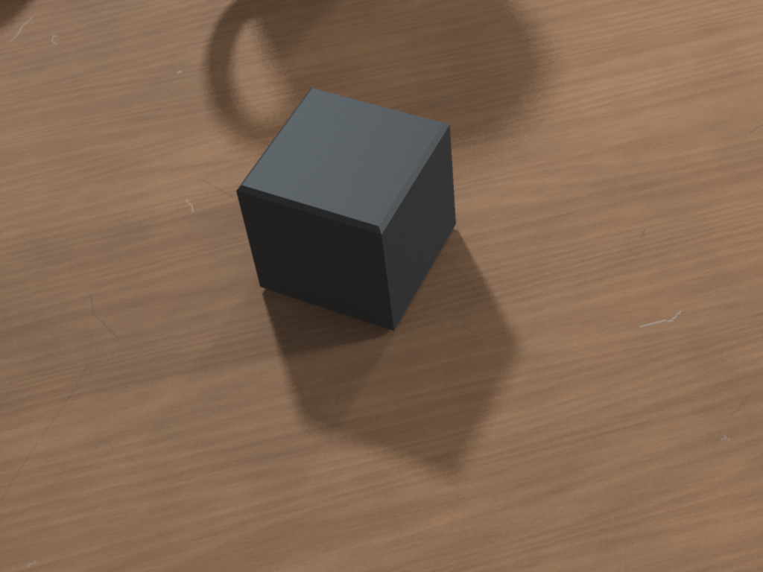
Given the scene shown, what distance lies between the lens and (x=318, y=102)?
40.5 cm

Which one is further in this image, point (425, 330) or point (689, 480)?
point (425, 330)

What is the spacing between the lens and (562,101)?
0.465m

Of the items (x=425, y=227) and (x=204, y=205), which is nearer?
(x=425, y=227)

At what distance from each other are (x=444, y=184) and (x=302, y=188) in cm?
5.0

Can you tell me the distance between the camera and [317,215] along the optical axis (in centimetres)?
37.6

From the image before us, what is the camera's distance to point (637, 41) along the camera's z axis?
0.482 meters

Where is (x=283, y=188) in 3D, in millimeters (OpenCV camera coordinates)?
(-29, -29, 382)

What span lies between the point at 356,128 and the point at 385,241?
0.042 meters

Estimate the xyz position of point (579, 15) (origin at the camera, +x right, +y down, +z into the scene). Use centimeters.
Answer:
(7.5, -10.3, 49.4)

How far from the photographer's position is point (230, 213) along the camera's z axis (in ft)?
1.456

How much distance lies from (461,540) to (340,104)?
5.44 inches

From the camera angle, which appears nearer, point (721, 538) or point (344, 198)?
point (721, 538)

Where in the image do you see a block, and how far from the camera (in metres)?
(350, 206), 0.375 metres

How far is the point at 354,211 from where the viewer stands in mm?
374

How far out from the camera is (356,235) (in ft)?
1.231

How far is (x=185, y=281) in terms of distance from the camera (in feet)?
1.398

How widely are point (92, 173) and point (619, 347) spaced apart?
0.196 m
